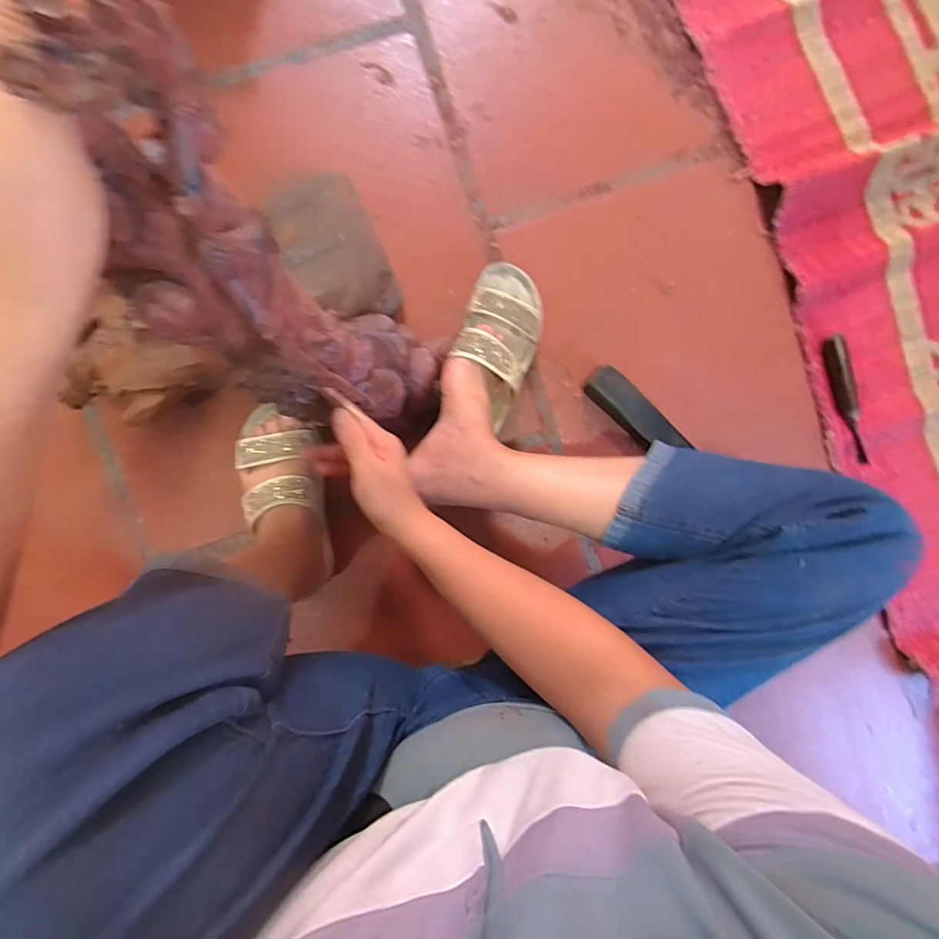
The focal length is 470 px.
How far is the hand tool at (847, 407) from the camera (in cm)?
59.9
